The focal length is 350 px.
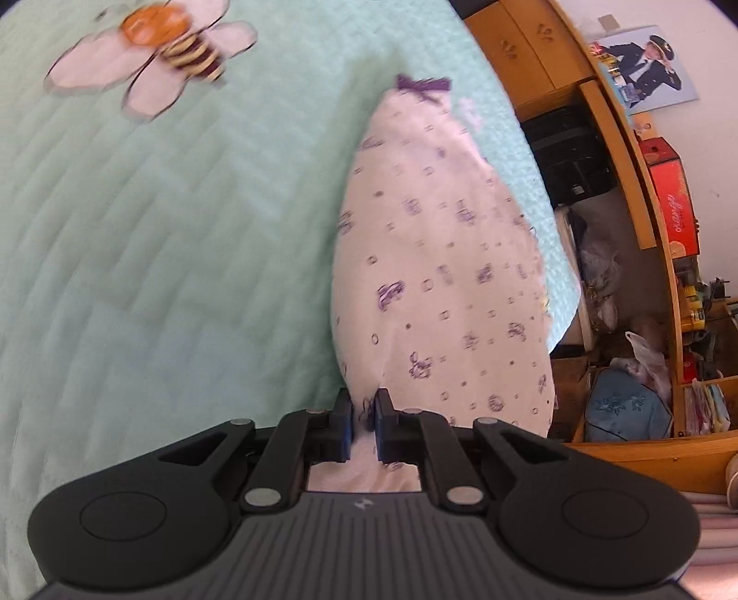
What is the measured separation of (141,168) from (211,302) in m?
0.076

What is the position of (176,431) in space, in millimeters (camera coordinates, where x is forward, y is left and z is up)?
(124, 79, -49)

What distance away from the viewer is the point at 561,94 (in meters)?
0.778

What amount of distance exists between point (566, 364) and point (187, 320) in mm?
1257

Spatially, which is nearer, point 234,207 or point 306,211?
point 234,207

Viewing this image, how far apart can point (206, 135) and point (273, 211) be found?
0.060 m

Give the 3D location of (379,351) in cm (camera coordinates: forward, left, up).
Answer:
(15.3, -0.7, -1.7)

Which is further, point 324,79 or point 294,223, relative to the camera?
point 324,79

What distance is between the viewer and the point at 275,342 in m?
0.166

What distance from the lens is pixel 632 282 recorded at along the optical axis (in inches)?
43.48

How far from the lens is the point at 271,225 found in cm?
17.7

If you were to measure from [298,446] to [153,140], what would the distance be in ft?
0.528

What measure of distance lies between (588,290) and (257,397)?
55.16 inches

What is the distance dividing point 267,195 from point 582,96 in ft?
3.712

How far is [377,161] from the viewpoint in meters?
0.187

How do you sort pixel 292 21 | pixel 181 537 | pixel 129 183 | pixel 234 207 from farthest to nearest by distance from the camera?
pixel 292 21, pixel 234 207, pixel 129 183, pixel 181 537

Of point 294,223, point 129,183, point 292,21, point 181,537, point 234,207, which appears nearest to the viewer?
point 181,537

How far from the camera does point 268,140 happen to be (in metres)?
0.185

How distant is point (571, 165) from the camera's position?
38.06 inches

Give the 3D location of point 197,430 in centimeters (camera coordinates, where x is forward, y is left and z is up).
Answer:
(13.0, 7.1, -5.0)

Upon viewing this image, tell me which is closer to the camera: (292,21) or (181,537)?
(181,537)

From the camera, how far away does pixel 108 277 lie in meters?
0.115

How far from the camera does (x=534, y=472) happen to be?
6.2 cm
